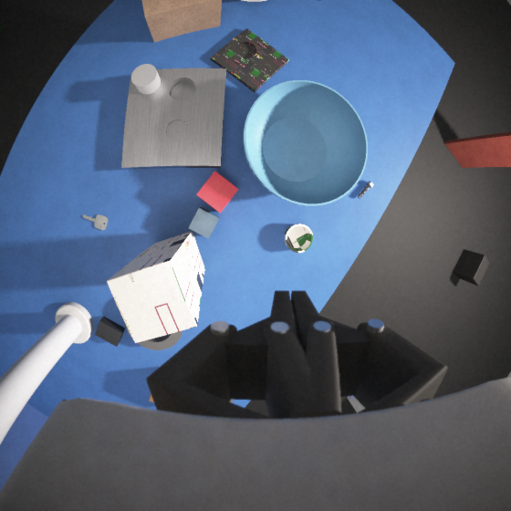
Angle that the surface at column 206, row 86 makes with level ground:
0°
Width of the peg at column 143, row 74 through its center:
4.4 cm
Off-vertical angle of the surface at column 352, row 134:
16°
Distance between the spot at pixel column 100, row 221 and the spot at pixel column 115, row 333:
21.8 cm
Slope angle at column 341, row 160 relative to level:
53°
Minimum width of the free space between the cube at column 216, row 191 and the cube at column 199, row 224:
0.9 cm
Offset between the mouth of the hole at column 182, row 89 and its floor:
2.2 cm
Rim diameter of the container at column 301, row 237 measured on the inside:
4.6 cm
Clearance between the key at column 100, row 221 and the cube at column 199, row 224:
15.8 cm
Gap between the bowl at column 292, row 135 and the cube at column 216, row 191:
3.3 cm
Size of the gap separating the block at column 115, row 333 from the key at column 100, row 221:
17.5 cm
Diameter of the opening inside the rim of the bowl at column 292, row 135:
20.1 cm
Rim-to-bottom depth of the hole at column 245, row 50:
0.7 cm
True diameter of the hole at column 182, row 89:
4.7 cm
